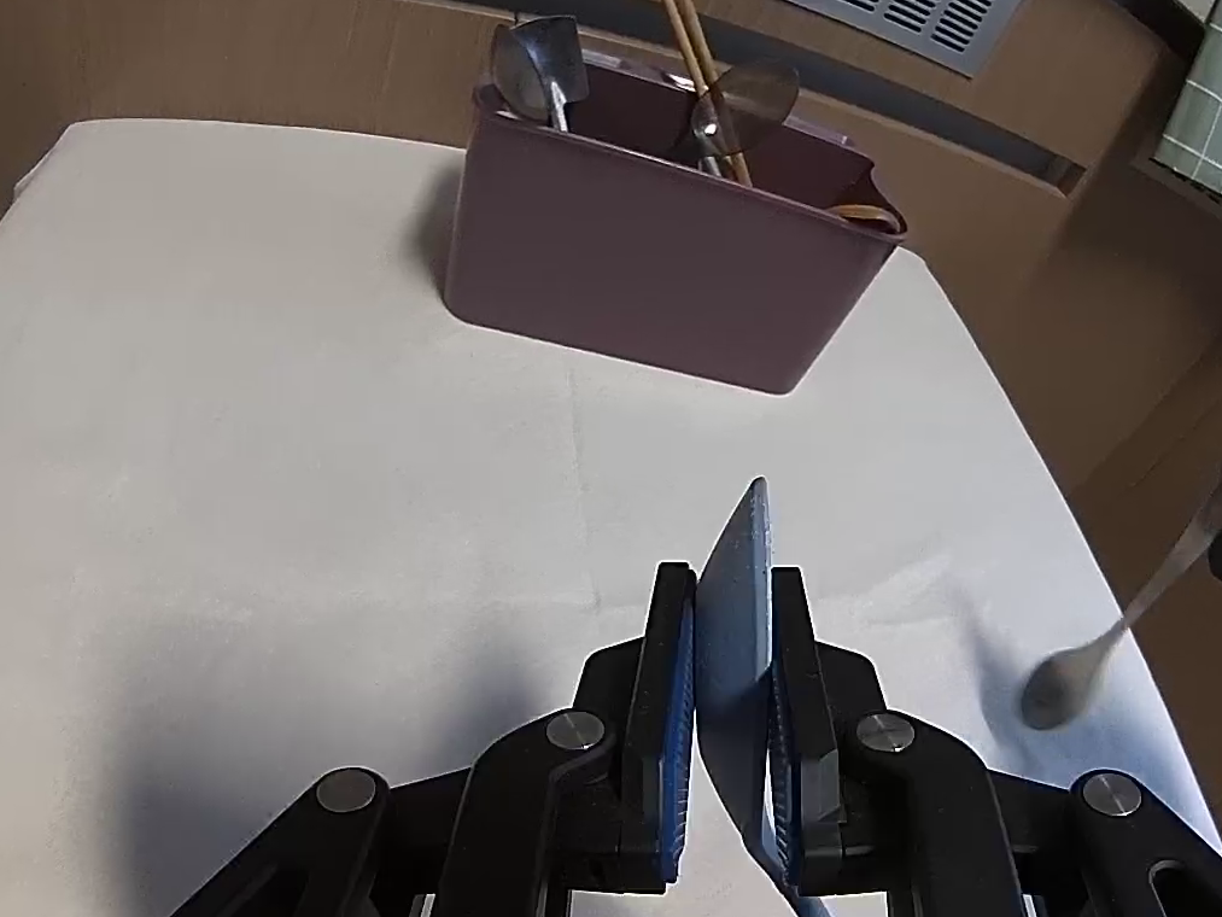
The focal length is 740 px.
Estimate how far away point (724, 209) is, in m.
0.287
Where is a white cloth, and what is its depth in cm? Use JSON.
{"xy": [209, 520], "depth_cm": 20.6}
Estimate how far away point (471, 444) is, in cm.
27.7
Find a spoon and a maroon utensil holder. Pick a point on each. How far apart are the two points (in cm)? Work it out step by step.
Spoon: pixel (1059, 689), depth ≈ 30.4 cm
Maroon utensil holder: pixel (597, 241), depth ≈ 29.4 cm
Gap across the image ≈ 28.9 cm
Depth gap = 30.4 - 29.4 = 1.0 cm
Distance = √(gap across the image² + depth gap²) = √(28.9² + 1.0²) = 28.9 cm
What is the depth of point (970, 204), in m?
0.538
